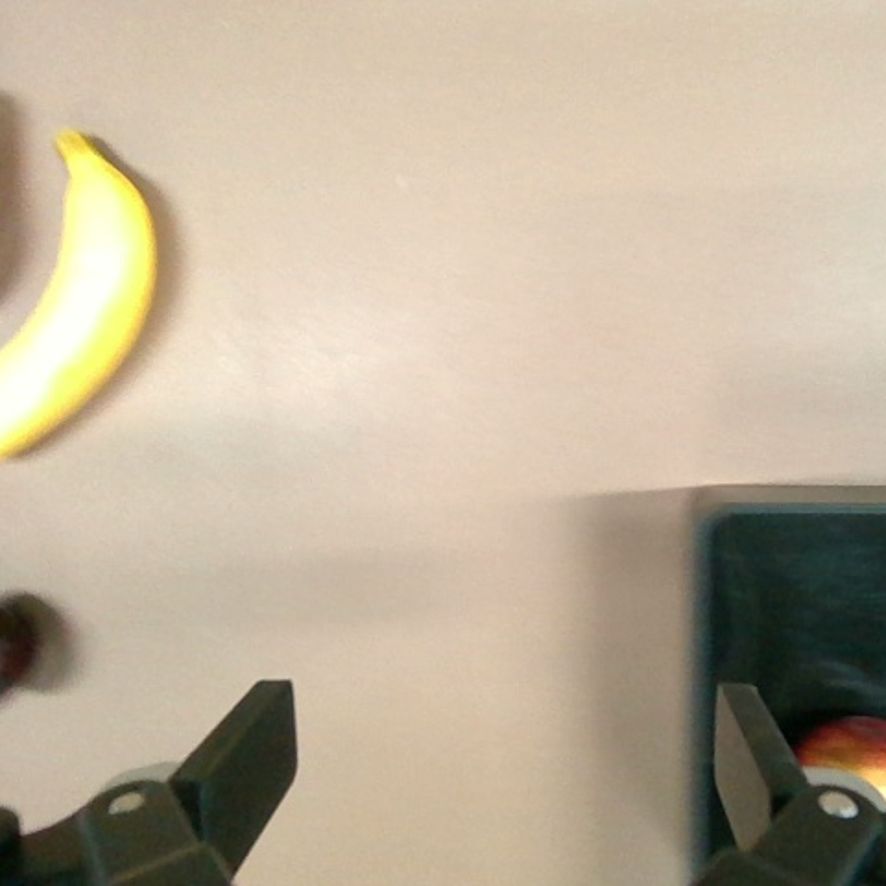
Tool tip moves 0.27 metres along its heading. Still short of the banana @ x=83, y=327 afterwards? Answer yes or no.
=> no
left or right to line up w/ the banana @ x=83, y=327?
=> left
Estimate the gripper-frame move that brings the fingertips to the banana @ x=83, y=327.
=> 0.225 metres left, 0.107 metres up and 0.203 metres forward
